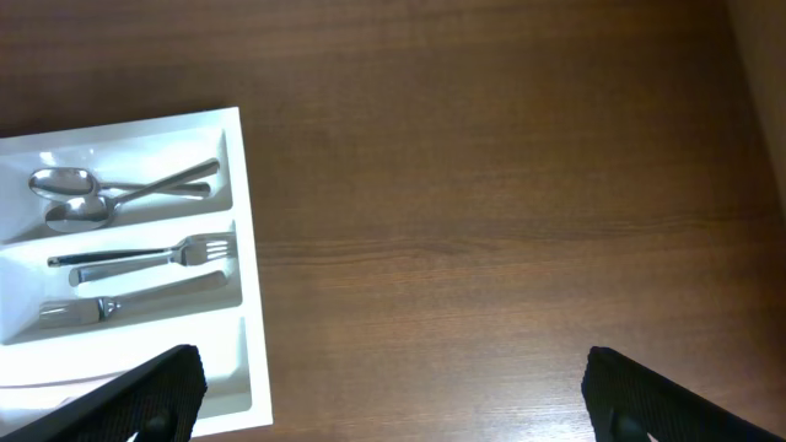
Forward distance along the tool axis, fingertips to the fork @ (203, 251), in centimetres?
32.2 centimetres
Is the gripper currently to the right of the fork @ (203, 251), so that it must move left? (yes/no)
Yes
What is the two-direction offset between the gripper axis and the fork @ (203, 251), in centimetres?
Left: 21.4 centimetres; down: 14.9 centimetres
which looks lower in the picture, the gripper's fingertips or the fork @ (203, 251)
The gripper's fingertips
